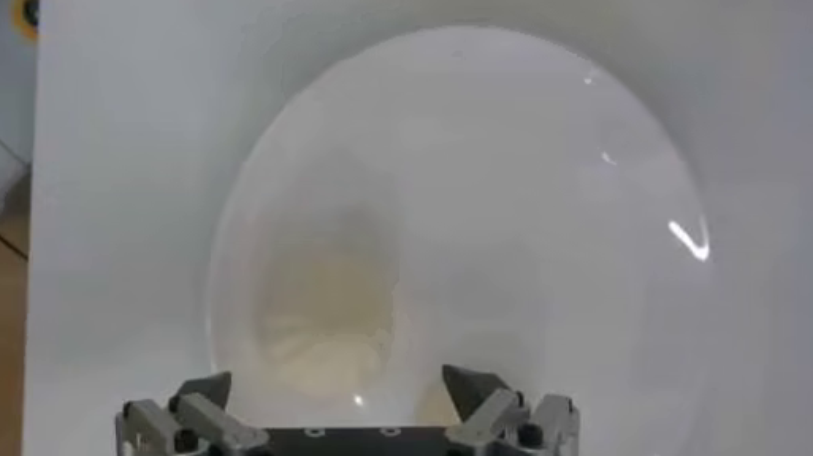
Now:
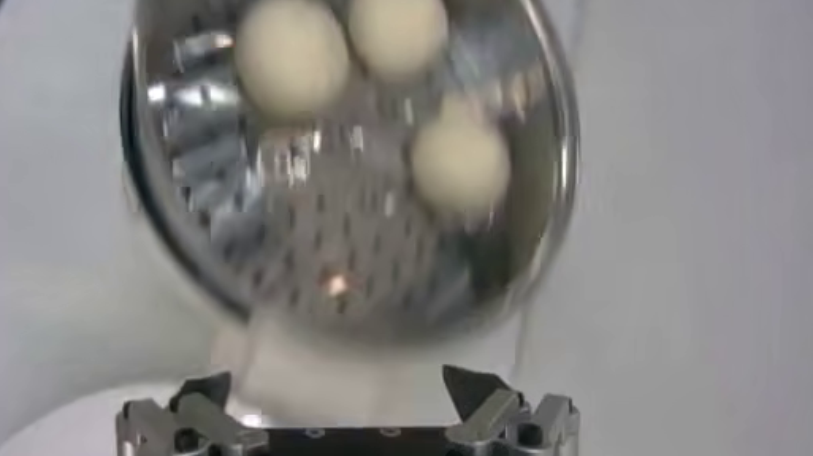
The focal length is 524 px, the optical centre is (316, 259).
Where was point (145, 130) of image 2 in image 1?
out of view
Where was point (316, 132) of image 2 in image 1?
out of view
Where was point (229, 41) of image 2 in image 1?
out of view
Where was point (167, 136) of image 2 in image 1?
out of view
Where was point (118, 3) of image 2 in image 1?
out of view
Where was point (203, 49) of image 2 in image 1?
out of view
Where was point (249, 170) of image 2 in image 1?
out of view
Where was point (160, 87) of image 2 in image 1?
out of view
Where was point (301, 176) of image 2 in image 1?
out of view
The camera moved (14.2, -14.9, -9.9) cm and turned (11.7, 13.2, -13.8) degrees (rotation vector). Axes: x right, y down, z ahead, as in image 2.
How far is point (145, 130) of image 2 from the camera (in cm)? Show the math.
In image 1: out of view, so can't triangulate
Depth ≈ 28.9 cm
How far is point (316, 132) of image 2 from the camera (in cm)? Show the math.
In image 1: out of view, so can't triangulate
Depth ≈ 35.9 cm
